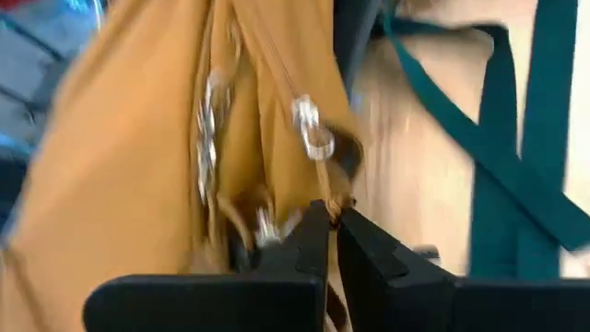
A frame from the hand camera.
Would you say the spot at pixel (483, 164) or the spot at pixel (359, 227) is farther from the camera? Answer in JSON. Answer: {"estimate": "spot at pixel (483, 164)"}
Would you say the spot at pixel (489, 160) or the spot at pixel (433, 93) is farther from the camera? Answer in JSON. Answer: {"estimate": "spot at pixel (433, 93)"}
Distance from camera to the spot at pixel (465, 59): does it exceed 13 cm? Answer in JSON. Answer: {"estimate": true}
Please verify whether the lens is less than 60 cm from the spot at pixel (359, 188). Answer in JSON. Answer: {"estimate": true}
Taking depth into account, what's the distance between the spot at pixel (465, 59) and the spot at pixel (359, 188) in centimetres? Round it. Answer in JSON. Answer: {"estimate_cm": 15}
